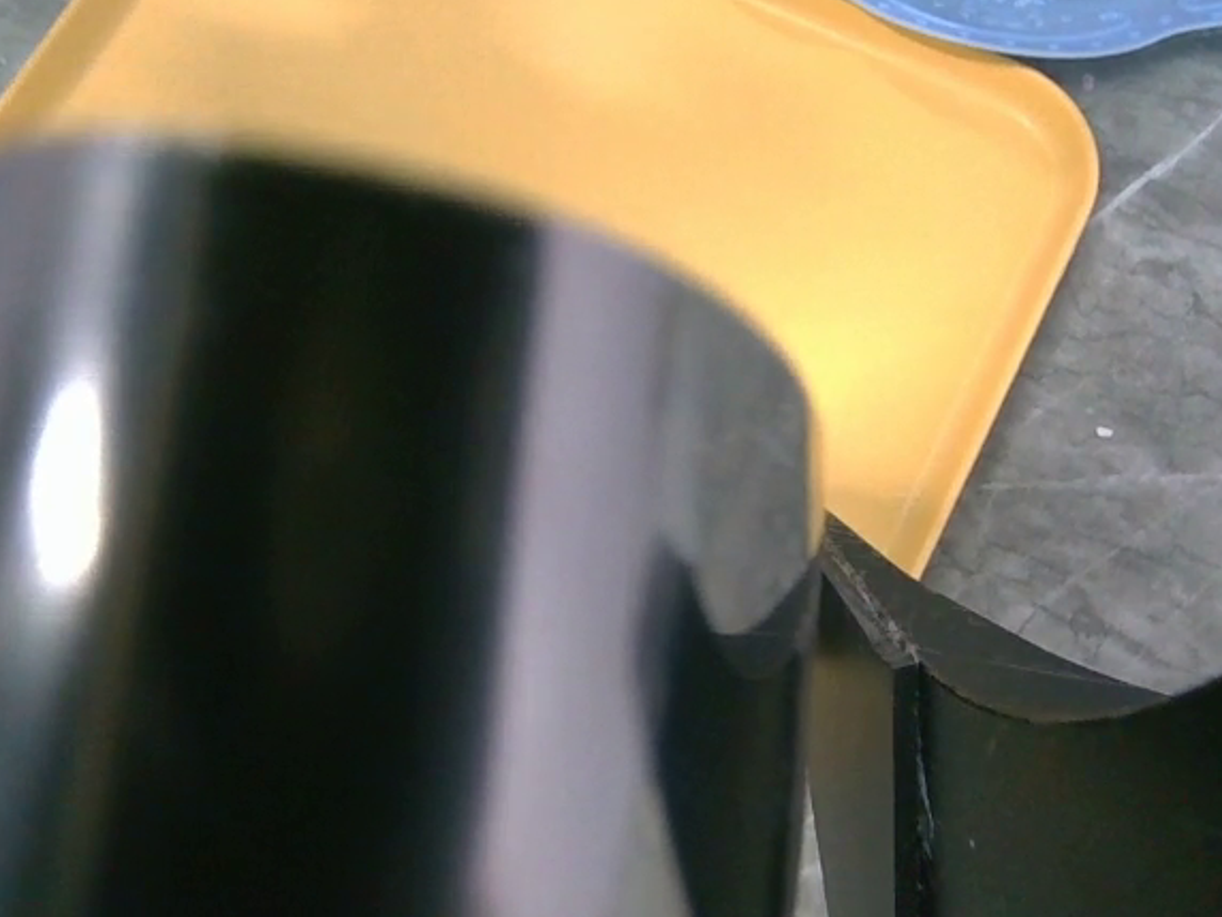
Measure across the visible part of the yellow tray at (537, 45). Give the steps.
Physical span ≈ 32.5 cm
Edge pixels: (26, 66), (1047, 300)
Apparent span = √((1047 - 26)² + (300 - 66)²) = 1047 px
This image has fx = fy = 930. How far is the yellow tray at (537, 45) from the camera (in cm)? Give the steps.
Distance from the camera = focal length · physical span / apparent span = 930 · 32.5 / 1047 = 28.9 cm
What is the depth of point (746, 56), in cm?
28.6
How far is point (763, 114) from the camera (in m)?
0.281
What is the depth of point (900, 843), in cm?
7.9
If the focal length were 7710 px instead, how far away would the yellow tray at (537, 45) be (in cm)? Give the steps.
Distance from the camera = focal length · physical span / apparent span = 7710 · 32.5 / 1047 = 239.3 cm
